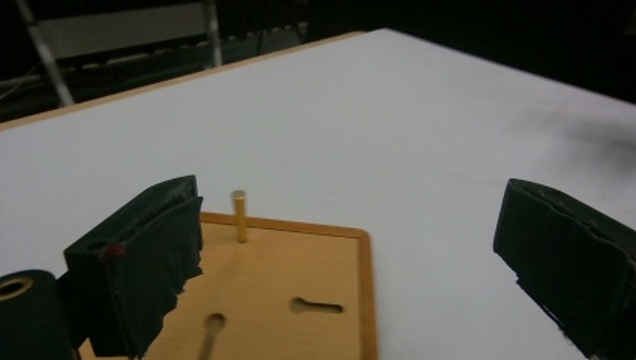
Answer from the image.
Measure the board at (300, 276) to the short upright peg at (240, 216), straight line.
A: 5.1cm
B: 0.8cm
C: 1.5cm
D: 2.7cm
A
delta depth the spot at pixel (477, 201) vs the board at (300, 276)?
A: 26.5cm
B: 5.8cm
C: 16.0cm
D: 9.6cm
D
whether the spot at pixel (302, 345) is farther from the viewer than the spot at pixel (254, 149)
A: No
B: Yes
A
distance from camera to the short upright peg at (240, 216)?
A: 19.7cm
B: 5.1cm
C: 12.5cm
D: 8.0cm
A
